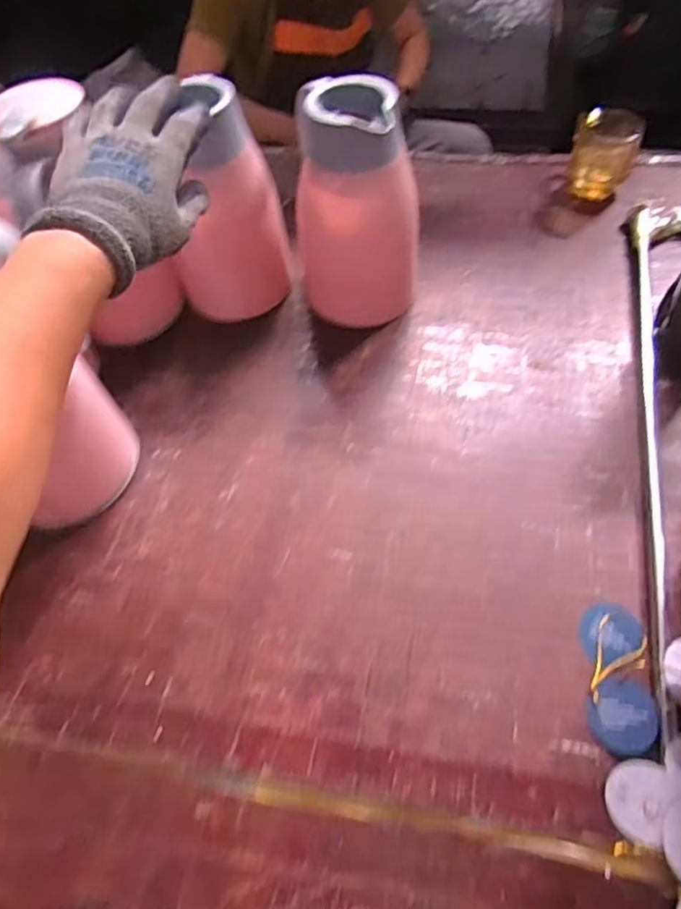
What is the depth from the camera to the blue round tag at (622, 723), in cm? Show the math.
Edges: (622, 678), (622, 759)
Actual size across the line of sight ≈ 6.3 cm
Size in the image = 759 − 678 = 81 px
Focal length ≈ 580 px
Distance = focal length × actual size / size in the image = 580 × 6.3 / 81 = 45.1 cm
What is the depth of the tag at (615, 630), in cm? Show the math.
Edges: (578, 634), (644, 634)
Actual size across the line of sight ≈ 5.6 cm
Size in the image = 644 − 578 = 66 px
Distance = focal length × actual size / size in the image = 580 × 5.6 / 66 = 49.2 cm
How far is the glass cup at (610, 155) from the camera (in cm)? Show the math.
Edges: (613, 108), (595, 203)
Actual size across the line of sight ≈ 13.1 cm
Size in the image = √((613 − 595)² + (203 − 108)²) = 97 px
Distance = focal length × actual size / size in the image = 580 × 13.1 / 97 = 78.3 cm
